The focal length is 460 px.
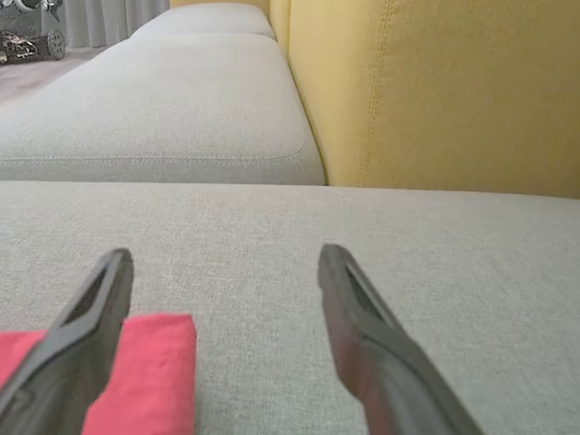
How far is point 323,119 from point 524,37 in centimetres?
28.6

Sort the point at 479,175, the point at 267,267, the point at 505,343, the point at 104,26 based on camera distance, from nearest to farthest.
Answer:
the point at 505,343 → the point at 267,267 → the point at 479,175 → the point at 104,26

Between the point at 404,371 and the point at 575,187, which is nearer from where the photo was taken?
the point at 404,371

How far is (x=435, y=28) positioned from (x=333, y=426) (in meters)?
0.440

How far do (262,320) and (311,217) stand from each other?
0.462ft

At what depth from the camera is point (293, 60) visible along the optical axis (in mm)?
1252

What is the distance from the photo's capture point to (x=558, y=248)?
37.5 cm

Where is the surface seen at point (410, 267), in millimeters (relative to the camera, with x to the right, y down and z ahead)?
(80, 34, 327)

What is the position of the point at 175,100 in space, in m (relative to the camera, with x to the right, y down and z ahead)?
(-0.187, -0.191, 0.737)

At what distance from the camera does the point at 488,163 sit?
592 mm

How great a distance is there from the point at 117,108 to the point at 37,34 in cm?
291.7

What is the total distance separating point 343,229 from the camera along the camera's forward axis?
372 millimetres

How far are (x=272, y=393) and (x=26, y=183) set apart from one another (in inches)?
14.72

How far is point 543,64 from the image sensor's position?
534mm

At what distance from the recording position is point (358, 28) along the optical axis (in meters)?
0.560

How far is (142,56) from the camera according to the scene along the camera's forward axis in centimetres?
106.5

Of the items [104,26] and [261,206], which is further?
[104,26]

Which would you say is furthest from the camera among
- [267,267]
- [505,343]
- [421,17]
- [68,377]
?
[421,17]

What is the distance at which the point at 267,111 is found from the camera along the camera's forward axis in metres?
0.762

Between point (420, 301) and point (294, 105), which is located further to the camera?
point (294, 105)

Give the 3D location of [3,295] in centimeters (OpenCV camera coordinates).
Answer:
(-18.0, 4.9, 26.6)

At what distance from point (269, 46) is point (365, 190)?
0.998 metres

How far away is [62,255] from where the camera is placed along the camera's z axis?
307 mm
